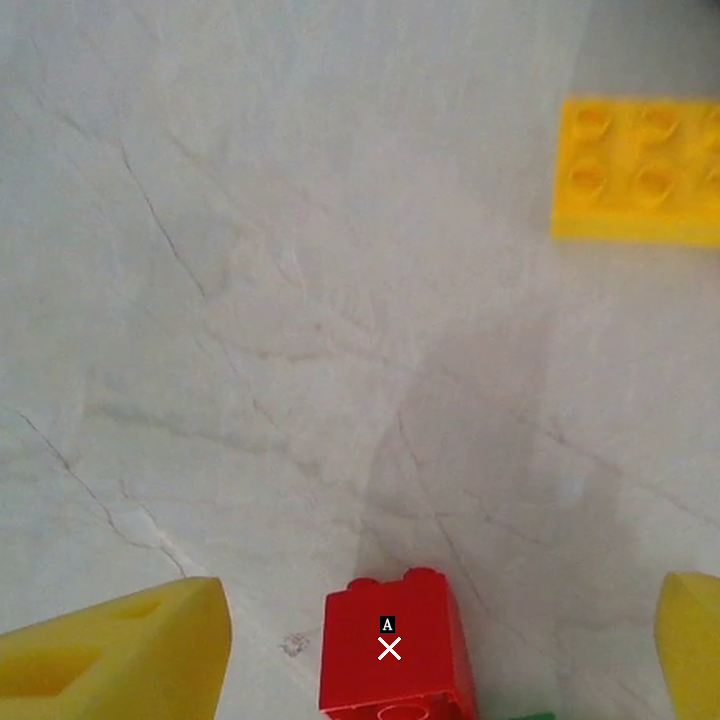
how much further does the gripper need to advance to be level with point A About 32 millimetres.
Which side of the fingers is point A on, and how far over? Left by 11 millimetres.
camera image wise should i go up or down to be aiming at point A Down.
